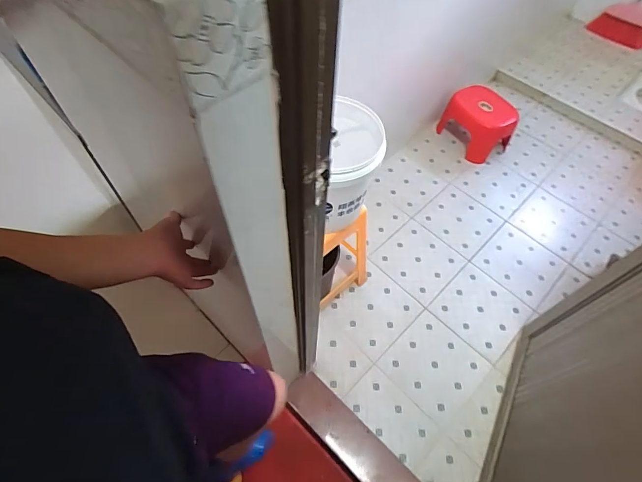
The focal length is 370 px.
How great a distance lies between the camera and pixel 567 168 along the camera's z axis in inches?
64.61

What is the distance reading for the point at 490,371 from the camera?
1220 mm

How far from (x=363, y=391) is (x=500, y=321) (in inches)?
21.38

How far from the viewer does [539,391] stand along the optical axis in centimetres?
99.7

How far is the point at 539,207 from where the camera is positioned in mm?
1554

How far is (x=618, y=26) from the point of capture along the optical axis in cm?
185.5

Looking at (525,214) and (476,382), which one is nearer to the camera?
(476,382)

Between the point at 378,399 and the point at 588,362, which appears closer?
the point at 588,362

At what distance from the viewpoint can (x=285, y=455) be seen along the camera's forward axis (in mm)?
1110

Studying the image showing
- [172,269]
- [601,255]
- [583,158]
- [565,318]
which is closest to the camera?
[172,269]

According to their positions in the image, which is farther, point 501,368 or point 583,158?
point 583,158

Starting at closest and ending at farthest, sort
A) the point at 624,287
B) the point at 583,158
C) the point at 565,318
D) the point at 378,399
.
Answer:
the point at 624,287 → the point at 565,318 → the point at 378,399 → the point at 583,158

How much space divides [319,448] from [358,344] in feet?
1.091

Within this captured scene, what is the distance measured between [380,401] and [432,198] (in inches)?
32.36

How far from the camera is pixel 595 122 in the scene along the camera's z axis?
1.738m

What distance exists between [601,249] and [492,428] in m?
0.844

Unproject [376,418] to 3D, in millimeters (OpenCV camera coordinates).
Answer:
(169, 539, 1136)

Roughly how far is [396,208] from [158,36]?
135.1cm

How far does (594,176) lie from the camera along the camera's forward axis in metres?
1.611

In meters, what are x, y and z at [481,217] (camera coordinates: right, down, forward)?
(0.653, -0.095, 1.520)

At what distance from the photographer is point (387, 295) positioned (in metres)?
1.333

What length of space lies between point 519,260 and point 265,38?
1.415 metres

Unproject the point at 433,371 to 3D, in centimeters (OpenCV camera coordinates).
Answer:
(36.6, 42.5, 122.0)
